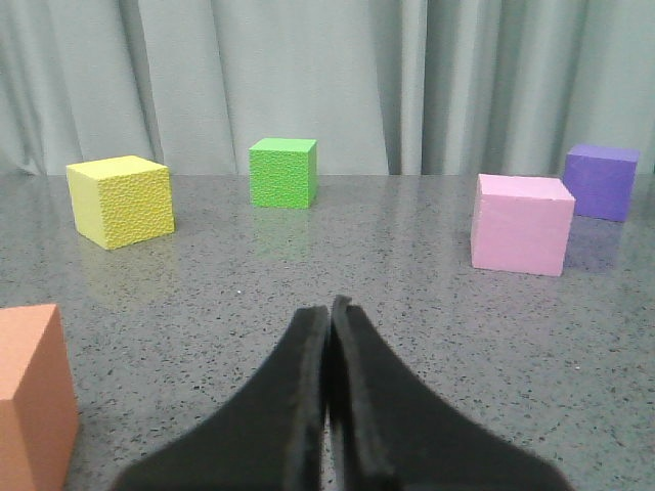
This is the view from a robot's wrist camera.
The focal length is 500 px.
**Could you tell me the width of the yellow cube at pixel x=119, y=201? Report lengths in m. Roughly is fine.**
I'd estimate 0.08 meters.

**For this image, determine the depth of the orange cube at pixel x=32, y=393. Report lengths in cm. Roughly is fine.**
That's 17 centimeters.

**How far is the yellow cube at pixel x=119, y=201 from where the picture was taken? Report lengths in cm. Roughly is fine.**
Close to 40 centimeters.

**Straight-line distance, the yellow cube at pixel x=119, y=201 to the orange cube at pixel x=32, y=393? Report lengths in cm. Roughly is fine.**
The distance is about 26 centimeters.

